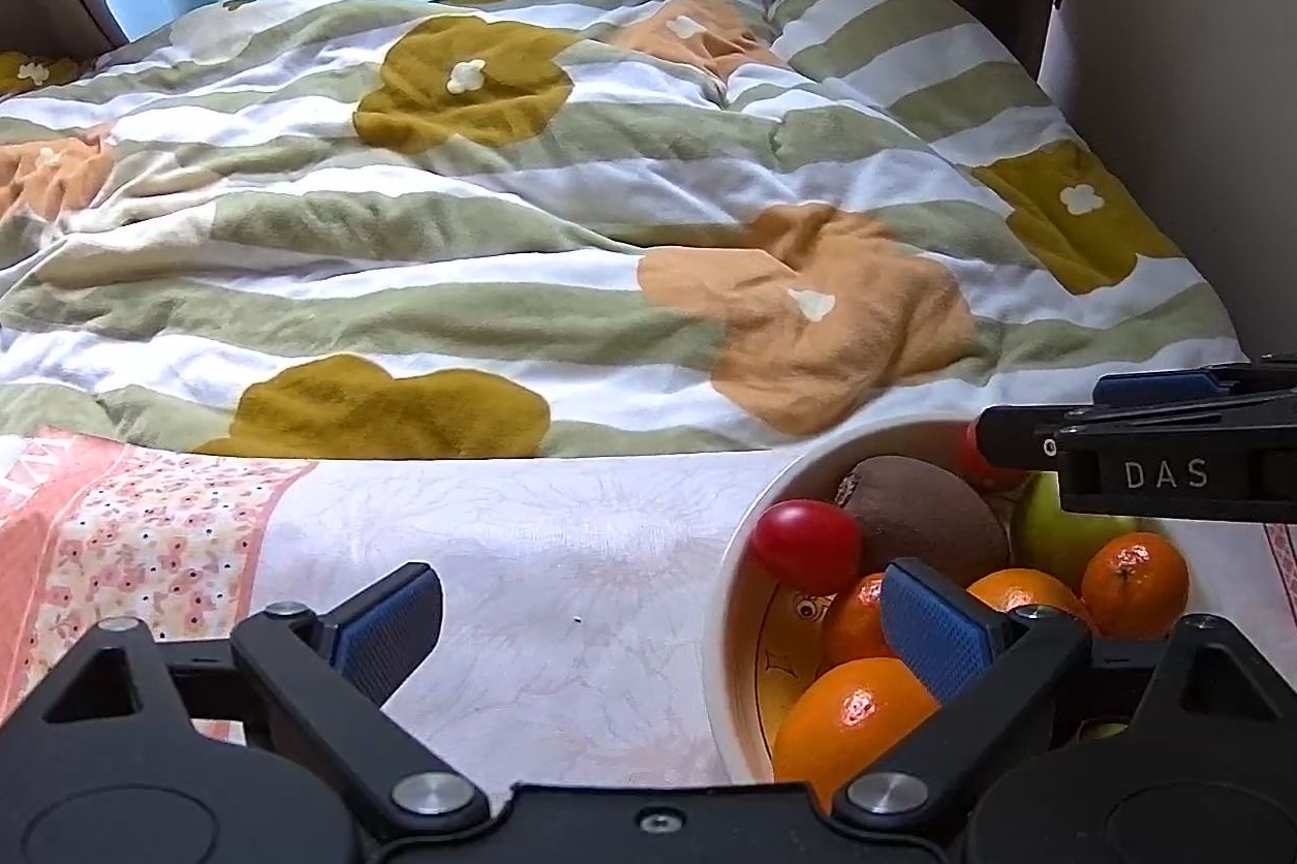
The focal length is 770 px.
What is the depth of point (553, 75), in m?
0.770
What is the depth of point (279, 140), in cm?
75.9
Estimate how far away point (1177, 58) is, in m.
0.841
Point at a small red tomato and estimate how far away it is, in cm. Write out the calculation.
Position in the image: (804, 545)
Opposite edges: (756, 521), (859, 567)
Size in pixels = √((859 − 756)² + (567 − 521)²) = 113 px
Real size ≈ 3.7 cm
Distance from the camera = focal length × real size / size in pixels = 770 × 3.7 / 113 = 25.2 cm
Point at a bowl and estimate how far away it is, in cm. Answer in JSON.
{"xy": [736, 610], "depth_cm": 24.0}
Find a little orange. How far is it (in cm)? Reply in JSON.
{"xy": [1133, 584], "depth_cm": 20.2}
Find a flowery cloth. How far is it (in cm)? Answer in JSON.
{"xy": [520, 536], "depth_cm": 28.6}
